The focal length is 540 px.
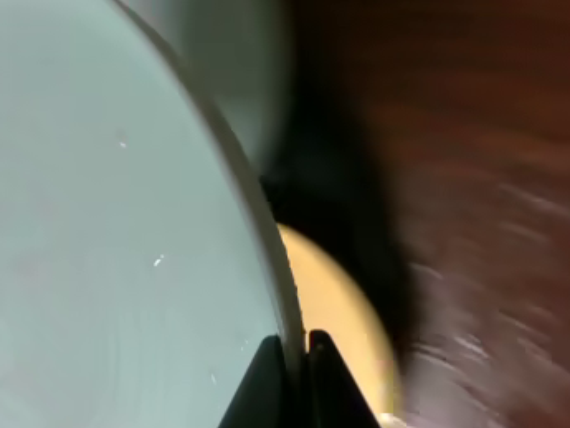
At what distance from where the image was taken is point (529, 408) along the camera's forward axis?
27.7cm

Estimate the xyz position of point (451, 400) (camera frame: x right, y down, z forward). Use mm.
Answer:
(89, 99, 291)

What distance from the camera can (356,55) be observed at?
280 millimetres

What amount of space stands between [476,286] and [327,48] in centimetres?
14.7

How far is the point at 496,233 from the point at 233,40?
0.571 feet

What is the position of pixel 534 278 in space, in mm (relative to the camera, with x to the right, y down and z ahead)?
(123, 32, 267)

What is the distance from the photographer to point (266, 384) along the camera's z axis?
7.5cm

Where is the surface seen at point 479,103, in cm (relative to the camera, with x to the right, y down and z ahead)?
(9.6, -5.5, 26.2)

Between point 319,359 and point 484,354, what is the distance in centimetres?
22.8

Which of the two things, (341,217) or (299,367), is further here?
(341,217)

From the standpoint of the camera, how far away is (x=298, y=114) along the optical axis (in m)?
0.296

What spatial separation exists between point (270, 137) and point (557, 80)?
5.83 inches

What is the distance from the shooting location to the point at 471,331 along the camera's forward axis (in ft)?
0.924

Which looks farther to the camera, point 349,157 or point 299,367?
point 349,157

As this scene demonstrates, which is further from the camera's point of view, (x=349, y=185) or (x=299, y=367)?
(x=349, y=185)

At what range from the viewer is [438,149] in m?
0.273

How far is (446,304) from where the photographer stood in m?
0.284

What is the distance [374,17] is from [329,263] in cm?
13.0

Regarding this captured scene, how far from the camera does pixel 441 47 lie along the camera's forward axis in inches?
10.39

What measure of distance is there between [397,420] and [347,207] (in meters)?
0.122

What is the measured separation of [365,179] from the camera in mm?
288
